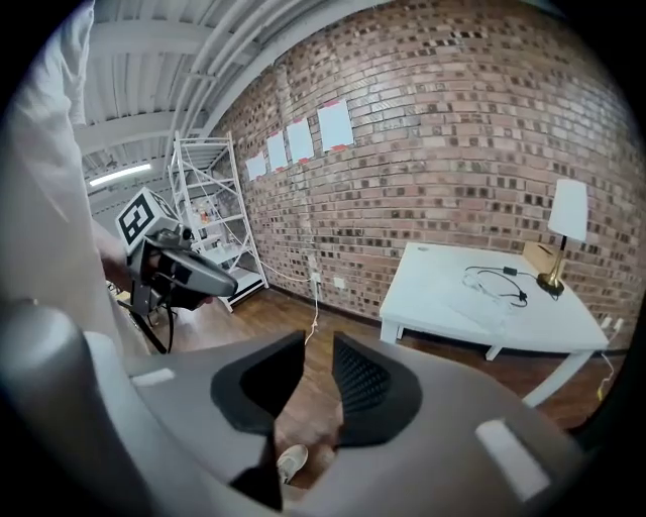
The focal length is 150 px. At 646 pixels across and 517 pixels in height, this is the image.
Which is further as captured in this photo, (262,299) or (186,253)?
(262,299)

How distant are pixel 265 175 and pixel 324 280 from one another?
110.7 cm

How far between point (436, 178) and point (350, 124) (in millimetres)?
570

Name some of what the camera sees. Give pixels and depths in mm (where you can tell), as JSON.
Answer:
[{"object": "lamp", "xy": [566, 218]}, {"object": "brick wall", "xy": [454, 131]}, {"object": "white table", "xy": [444, 303], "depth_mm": 354}, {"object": "black cable", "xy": [522, 297]}]

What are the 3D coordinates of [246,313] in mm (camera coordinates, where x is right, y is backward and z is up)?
(-859, -1559, -644)

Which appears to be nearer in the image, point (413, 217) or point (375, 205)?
point (413, 217)

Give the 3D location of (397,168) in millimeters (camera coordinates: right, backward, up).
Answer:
(398, -700, 474)

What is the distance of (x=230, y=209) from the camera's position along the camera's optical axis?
6.258 feet

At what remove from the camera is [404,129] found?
1.941 feet

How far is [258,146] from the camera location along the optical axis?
1.174 metres

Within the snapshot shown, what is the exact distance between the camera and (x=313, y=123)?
83.4 centimetres

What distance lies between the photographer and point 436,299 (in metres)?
0.377

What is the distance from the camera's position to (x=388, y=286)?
39.52 inches

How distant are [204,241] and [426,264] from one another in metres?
2.891

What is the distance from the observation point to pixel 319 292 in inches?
56.93

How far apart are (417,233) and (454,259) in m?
0.264

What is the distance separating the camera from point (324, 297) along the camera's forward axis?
1431 mm
